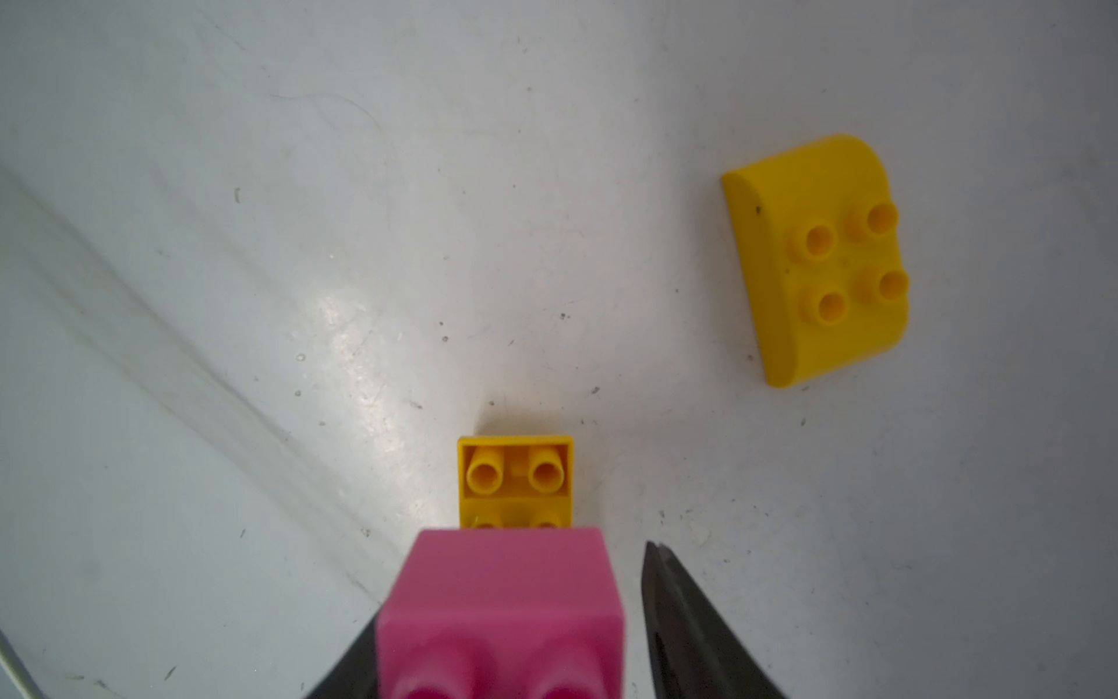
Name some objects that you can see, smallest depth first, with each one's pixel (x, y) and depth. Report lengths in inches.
yellow toy block: [814, 224]; 3.9 in
yellow toy block: [522, 481]; 4.3 in

